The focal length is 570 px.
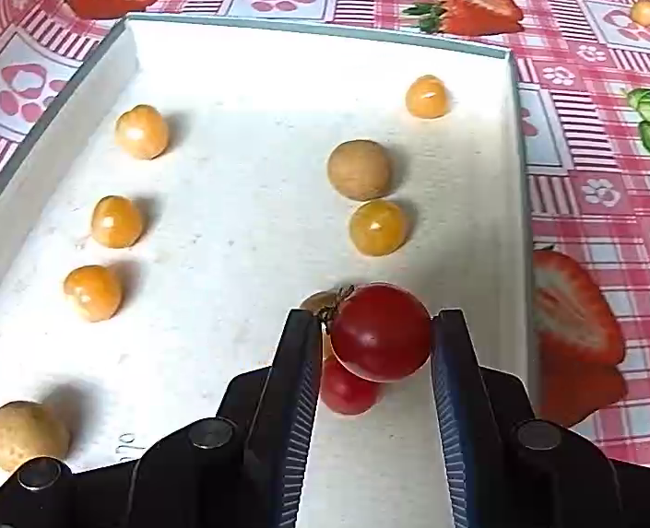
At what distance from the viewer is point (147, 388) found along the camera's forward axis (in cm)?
19.1

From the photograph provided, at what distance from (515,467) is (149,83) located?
28.3cm

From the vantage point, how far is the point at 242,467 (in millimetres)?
77

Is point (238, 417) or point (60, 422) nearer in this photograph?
point (238, 417)

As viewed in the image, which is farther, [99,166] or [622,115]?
[622,115]

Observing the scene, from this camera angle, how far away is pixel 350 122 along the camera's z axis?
0.889 feet

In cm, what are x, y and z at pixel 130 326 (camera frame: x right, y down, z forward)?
(-7.3, 2.5, 20.6)

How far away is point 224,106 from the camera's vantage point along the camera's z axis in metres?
0.28

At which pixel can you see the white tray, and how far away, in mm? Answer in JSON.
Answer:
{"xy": [171, 380], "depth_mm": 193}

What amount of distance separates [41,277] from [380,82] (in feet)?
0.62

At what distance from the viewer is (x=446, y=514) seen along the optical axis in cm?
16.6

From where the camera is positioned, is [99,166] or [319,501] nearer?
[319,501]

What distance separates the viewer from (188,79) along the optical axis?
0.29m

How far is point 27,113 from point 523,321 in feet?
0.88

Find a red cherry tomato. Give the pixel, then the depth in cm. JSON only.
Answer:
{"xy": [381, 332], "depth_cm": 11.8}

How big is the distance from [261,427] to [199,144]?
0.668ft

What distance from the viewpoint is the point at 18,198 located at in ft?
0.73

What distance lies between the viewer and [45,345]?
201mm

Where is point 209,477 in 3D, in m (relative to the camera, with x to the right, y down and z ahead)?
(-0.016, 0.030, 0.074)
